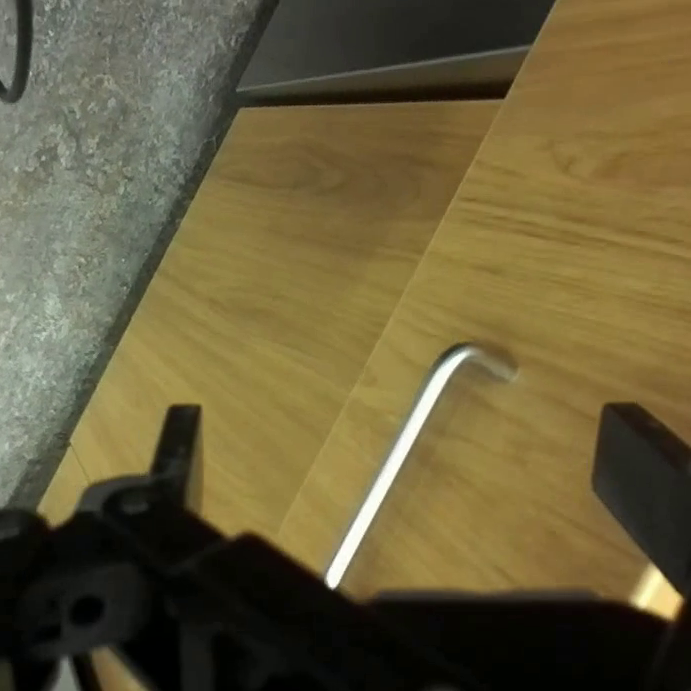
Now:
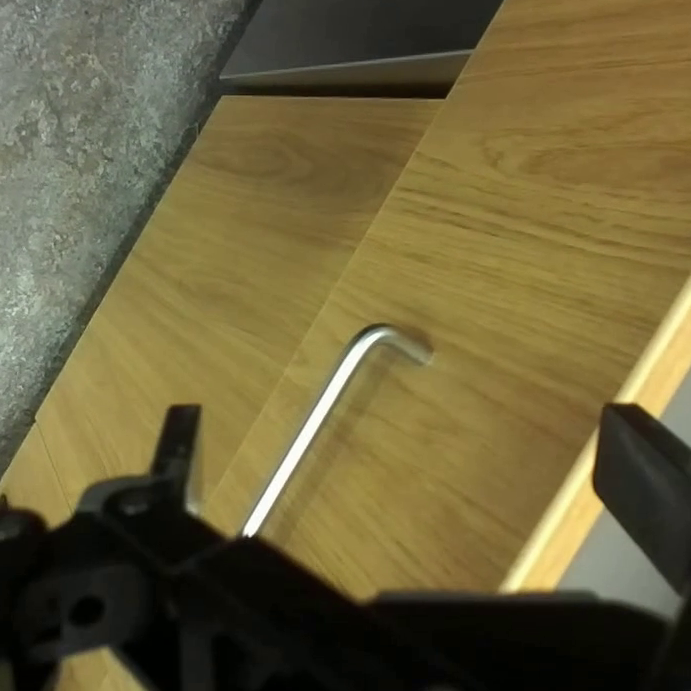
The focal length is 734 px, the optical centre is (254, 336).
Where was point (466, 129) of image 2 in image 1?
[528, 135]
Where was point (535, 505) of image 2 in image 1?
hidden
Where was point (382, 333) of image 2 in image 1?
[466, 353]
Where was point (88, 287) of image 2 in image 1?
[115, 307]
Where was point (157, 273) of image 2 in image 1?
[187, 290]
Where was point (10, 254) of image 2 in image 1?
[36, 279]
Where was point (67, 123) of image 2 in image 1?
[86, 145]
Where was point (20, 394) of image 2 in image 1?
[52, 418]
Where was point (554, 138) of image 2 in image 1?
[630, 140]
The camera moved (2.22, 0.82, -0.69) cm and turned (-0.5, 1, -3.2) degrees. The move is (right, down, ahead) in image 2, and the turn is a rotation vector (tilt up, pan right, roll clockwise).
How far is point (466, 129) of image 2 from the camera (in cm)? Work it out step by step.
Match in image 1: (528, 135)
Lens distortion: small
With the camera's turn undone = (528, 135) rotated by (0.5, -1, 3.2) degrees = (525, 145)
Shift in x = 525 - 466 = 59 px
Pixels from centre = 525 - 254 = 271 px
Depth = (focal length · move right - pixels from centre · move ahead) / shift = (734 · 2.22 - 271 · (-0.69)) / 59 = (1629.48 - (-186.99)) / 59 = 1816.47 / 59 = 30.8 cm
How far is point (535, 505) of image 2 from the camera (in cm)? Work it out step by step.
Match in image 1: hidden, so can't triangulate
Depth by eye ≈ 20.8 cm
